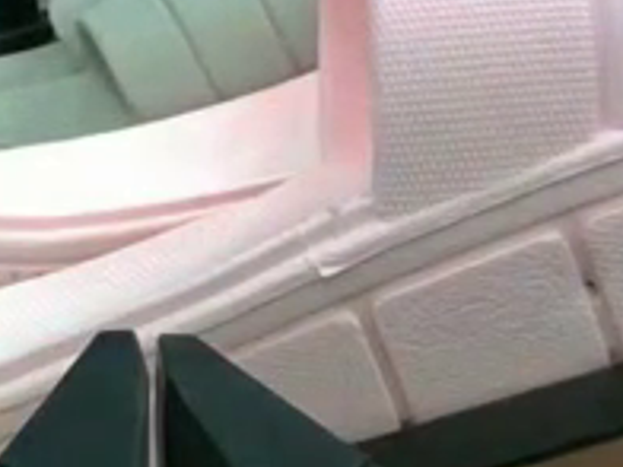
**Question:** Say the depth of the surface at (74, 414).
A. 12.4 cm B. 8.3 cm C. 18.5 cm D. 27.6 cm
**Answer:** B. 8.3 cm

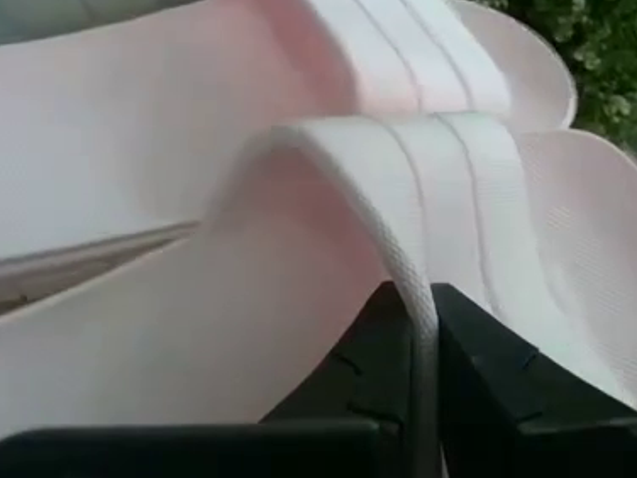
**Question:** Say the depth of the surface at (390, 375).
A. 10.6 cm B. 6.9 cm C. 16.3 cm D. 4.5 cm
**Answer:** B. 6.9 cm

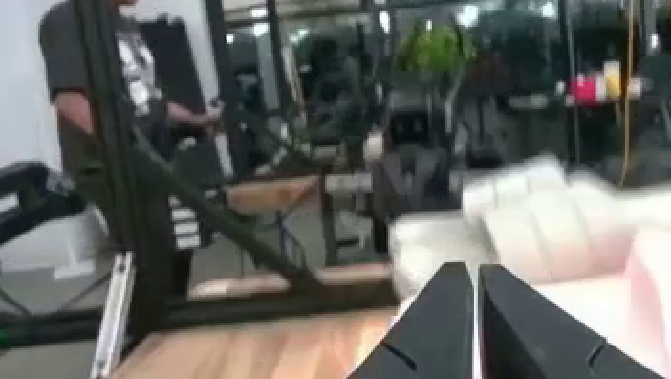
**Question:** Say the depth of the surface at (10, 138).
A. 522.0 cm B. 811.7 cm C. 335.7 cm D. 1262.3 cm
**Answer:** C. 335.7 cm

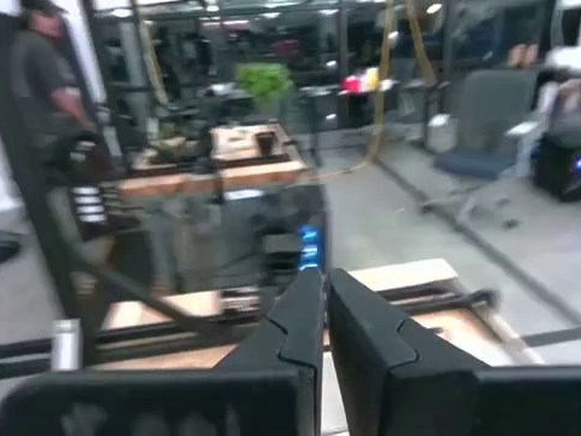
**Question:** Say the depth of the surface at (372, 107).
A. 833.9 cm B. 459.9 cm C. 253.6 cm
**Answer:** B. 459.9 cm

